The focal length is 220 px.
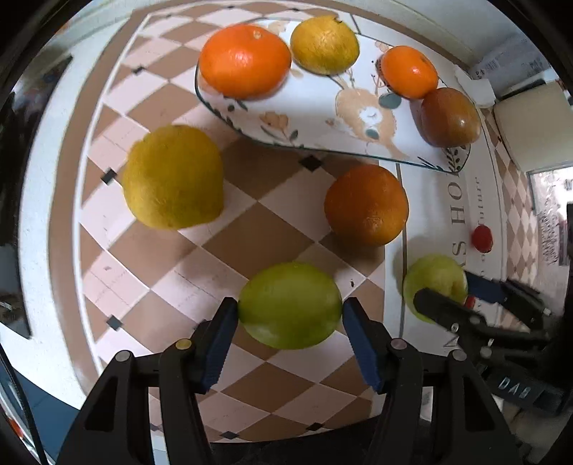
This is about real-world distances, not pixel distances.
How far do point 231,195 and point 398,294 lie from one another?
163mm

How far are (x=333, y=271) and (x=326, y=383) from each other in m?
0.104

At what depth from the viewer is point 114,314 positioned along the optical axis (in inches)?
5.26

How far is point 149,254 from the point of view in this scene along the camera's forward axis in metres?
0.141

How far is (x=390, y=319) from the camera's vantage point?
0.174 m

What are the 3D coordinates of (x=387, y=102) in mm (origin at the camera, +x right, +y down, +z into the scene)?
(98, -140, 168)

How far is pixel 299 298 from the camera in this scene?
10.0cm

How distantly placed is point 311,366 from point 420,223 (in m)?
0.163

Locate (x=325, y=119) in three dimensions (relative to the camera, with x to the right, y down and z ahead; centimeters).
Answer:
(3.0, -10.2, 15.8)

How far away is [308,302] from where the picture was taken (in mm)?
100

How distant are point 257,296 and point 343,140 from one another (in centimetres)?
14.0

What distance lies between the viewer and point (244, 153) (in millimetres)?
154

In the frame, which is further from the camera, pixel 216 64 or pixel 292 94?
pixel 292 94

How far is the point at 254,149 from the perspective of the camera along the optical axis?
155mm

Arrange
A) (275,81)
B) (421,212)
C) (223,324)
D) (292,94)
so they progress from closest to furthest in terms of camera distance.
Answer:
(223,324) < (275,81) < (292,94) < (421,212)

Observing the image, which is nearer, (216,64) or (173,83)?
(216,64)

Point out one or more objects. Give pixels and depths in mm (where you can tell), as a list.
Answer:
- dark orange (365, 204)
- brown pear (449, 118)
- big yellow lemon (173, 176)
- green apple (289, 304): 98 mm
- patterned plate (322, 111): 157 mm

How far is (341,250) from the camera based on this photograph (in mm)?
166
